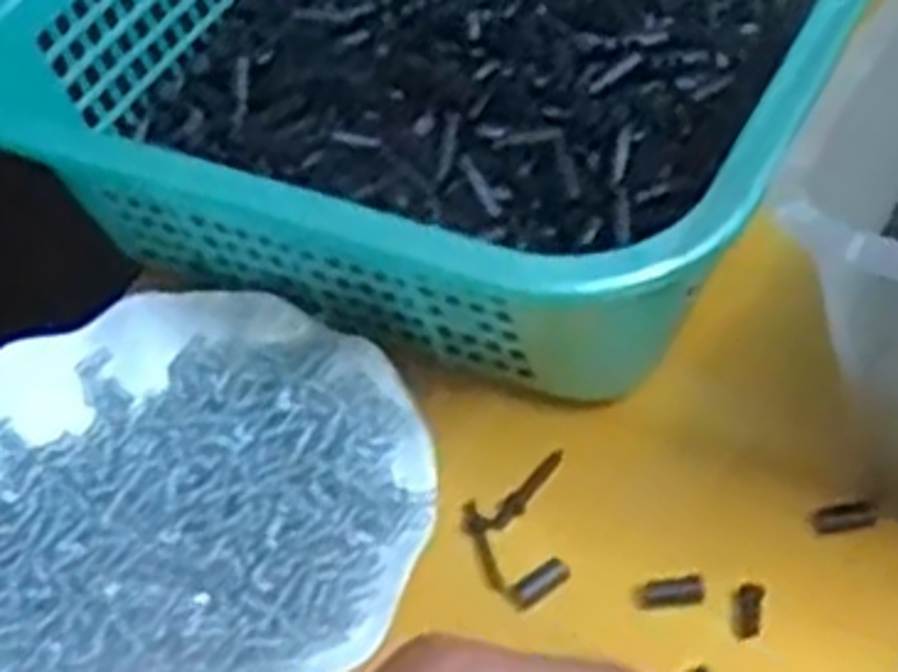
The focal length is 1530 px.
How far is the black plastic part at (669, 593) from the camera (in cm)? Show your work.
Edge pixels: (634, 598), (705, 588)
Actual size ~ 2.3 cm
Size in pixels = sqrt((705 - 634)**2 + (598 - 588)**2) = 72 px
Depth = focal length * actual size / size in pixels = 1530 * 2.3 / 72 = 48.9 cm
